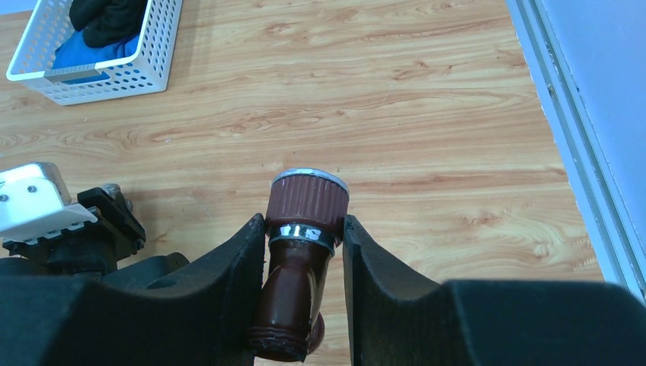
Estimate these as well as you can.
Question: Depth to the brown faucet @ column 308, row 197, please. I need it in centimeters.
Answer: 14 centimeters

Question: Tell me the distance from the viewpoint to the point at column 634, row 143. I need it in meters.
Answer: 0.39 meters

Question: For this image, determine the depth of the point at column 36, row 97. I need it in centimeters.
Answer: 57 centimeters

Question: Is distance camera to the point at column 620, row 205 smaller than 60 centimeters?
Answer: yep

